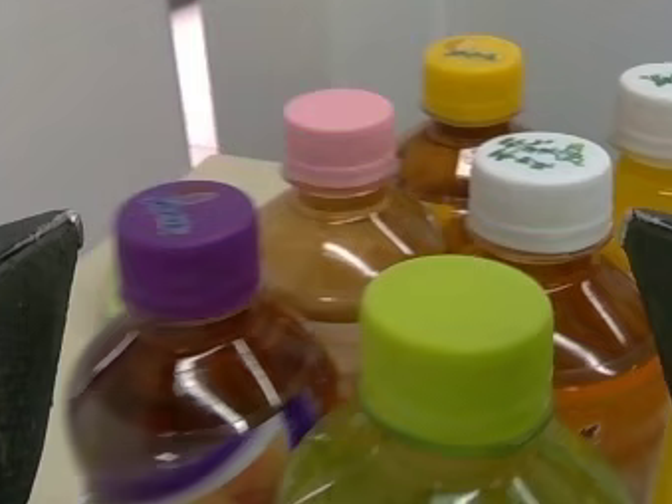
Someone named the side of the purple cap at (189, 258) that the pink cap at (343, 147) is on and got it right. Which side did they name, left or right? Right.
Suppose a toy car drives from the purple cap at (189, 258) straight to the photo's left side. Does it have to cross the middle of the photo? No.
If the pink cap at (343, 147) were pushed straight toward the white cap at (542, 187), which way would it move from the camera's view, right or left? Right.
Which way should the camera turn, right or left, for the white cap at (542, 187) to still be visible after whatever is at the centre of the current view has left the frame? Right.
